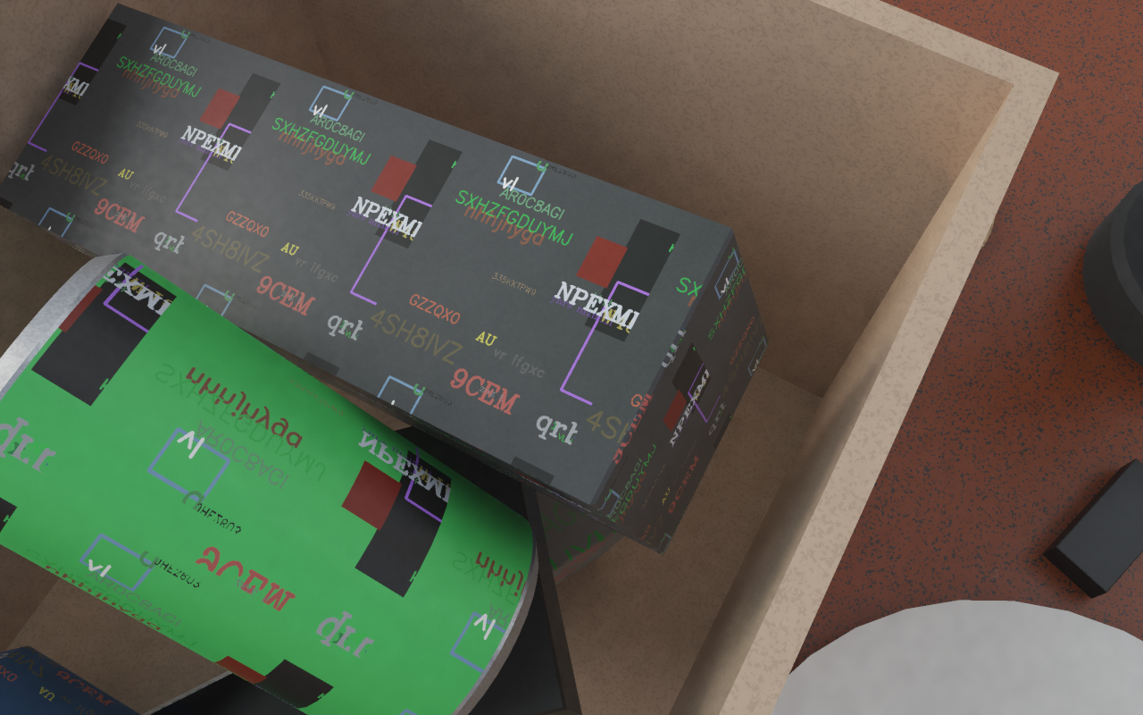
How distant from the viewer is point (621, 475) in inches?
8.79

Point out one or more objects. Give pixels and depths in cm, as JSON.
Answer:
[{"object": "box", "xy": [410, 264], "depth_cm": 24.6}]

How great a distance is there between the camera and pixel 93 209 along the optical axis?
0.279 meters

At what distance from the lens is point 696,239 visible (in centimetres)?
22.7

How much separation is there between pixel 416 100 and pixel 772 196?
0.505 feet

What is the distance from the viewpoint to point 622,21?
31.5 centimetres

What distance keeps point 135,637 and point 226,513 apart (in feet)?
0.809

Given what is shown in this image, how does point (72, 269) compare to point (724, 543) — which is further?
point (724, 543)

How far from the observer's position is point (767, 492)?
1.452 ft

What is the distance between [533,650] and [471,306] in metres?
0.102

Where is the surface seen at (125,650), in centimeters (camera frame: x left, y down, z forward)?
(17.8, 11.7, 41.7)

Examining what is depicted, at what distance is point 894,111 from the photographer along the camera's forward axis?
28.9 centimetres

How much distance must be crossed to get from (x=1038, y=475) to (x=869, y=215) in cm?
18.3

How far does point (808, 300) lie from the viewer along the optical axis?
39.6cm

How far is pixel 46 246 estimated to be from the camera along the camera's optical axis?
333mm

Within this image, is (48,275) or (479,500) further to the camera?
(48,275)

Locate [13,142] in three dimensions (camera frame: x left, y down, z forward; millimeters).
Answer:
(161, -62, 301)
